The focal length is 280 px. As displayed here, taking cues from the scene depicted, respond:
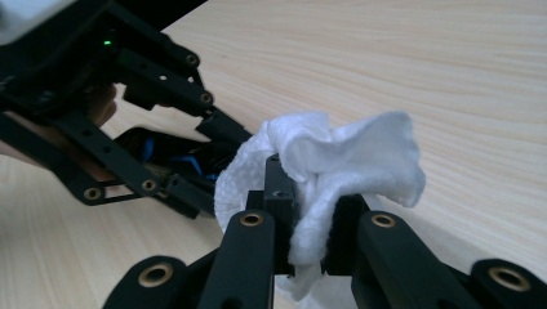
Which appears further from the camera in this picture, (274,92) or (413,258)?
(274,92)

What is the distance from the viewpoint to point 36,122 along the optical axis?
0.375ft

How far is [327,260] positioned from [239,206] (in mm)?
39

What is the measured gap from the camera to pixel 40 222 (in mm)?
246

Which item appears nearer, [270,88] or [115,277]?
[115,277]

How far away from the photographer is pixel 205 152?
0.519ft

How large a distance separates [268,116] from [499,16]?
21.8 cm

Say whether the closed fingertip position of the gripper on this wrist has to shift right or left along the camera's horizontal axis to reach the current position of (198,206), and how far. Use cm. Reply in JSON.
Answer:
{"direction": "left", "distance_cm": 4.7}

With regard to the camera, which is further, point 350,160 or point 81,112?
point 81,112

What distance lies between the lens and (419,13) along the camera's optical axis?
0.281 metres

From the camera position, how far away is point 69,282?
19.3 cm

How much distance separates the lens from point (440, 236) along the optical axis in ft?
0.465

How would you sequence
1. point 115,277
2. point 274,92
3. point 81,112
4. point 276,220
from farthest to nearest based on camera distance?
point 274,92 > point 115,277 > point 81,112 > point 276,220

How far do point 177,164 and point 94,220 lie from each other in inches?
5.08

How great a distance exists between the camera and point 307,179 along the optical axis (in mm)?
87

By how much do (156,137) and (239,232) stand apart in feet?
0.368

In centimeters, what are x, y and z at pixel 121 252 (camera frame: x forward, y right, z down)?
(19.6, -10.6, 7.0)

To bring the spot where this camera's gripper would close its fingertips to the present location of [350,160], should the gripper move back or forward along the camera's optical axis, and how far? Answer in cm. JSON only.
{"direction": "back", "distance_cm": 2.4}

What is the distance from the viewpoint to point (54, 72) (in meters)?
0.111

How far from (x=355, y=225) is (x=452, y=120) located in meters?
0.150

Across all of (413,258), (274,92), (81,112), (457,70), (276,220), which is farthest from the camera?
(274,92)

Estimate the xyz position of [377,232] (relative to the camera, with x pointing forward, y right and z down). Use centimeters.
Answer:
(6.4, 2.4, 1.8)

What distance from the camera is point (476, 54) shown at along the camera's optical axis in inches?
8.59

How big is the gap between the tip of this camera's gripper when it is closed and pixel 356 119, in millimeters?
118

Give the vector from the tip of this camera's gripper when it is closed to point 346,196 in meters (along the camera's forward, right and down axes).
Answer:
(-0.030, 0.013, 0.006)

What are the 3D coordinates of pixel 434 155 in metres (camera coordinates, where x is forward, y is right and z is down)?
(0.173, 0.100, 0.001)

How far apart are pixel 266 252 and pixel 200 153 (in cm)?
10.9
